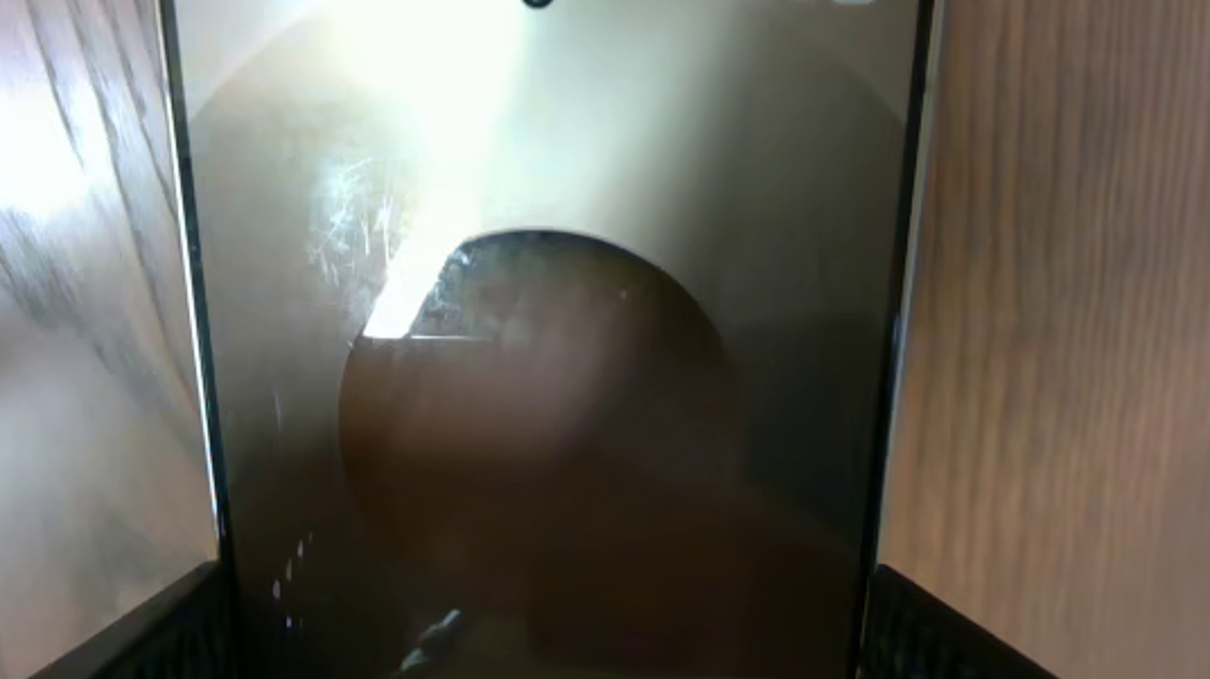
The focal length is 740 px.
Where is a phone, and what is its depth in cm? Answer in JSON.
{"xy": [549, 154], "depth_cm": 8.1}
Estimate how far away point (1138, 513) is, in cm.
28.2
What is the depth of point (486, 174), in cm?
8.1
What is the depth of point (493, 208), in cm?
8.2
